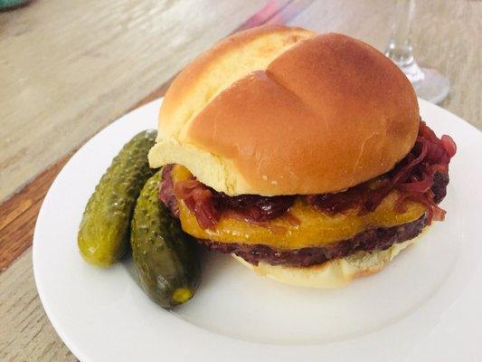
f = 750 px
The object referred to as the top bun located at (287, 113) is roughly 4.1 inches long.
Along its longest axis, the cheese slice measures 3.9 inches.
Along its longest axis, the caramelized onion measures 4.6 inches.
The depth of the cheese slice is 12.0 inches.
The real width of the burger is roughly 4.7 inches.
The top bun located at (287, 113) lies at a distance from the bottom bun located at (331, 268) of about 2.7 inches.
